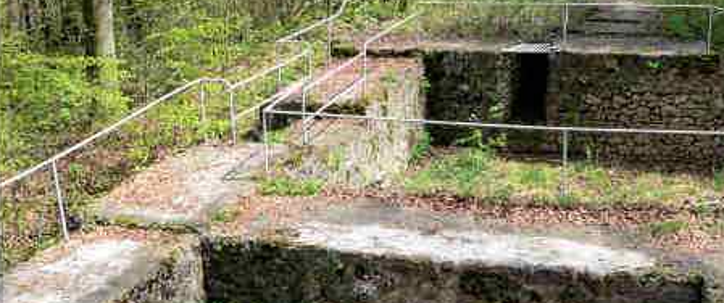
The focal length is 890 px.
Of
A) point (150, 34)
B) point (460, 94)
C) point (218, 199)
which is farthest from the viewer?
point (460, 94)

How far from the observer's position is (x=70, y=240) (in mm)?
6375

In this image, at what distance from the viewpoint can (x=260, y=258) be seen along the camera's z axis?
21.0ft

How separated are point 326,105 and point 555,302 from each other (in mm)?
4344

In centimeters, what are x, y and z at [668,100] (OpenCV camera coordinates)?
(457, -76, 1295)

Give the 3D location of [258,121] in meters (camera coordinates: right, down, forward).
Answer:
(-1.12, -0.33, 9.79)

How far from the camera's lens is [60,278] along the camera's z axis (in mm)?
5636

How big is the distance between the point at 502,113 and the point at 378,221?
734 centimetres

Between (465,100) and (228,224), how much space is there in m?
7.81

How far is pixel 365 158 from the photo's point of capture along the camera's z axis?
1041cm

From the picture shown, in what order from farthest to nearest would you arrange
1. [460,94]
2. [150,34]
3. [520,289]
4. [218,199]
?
[460,94], [150,34], [218,199], [520,289]

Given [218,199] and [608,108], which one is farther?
[608,108]

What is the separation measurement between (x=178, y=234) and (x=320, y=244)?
1.05m

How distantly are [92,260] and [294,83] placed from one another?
6170mm

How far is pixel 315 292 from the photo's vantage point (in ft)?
20.8

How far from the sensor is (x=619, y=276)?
5.79 m

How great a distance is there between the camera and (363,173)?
10299mm

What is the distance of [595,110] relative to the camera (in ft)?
43.9

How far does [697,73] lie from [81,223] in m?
9.35

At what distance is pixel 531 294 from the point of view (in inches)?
234

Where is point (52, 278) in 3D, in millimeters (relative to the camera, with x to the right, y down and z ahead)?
(-1896, 776, 5632)

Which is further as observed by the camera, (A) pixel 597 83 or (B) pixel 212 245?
(A) pixel 597 83

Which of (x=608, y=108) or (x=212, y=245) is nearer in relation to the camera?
(x=212, y=245)
